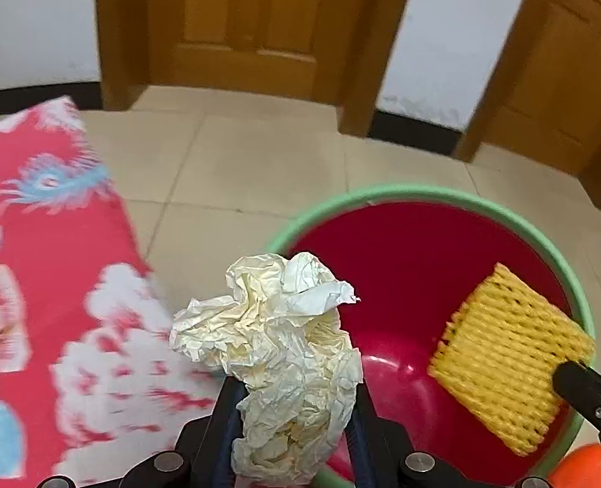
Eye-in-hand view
- dist the spot at pixel 578,223 to the spot at pixel 239,25 in inches? Digits only.
= 62.0
- Give a pixel on a red floral cloth, and its distance along the optical axis in inches.
= 70,311, 6.6 in
- Find a crumpled cream paper ball. Give the pixel, then the depth in inches.
= 286,361, 4.1 in
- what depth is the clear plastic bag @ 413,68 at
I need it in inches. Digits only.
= Not in this picture
- How far is the bin @ 432,193 from me, looking through this camera in inches? Digits only.
= 11.6
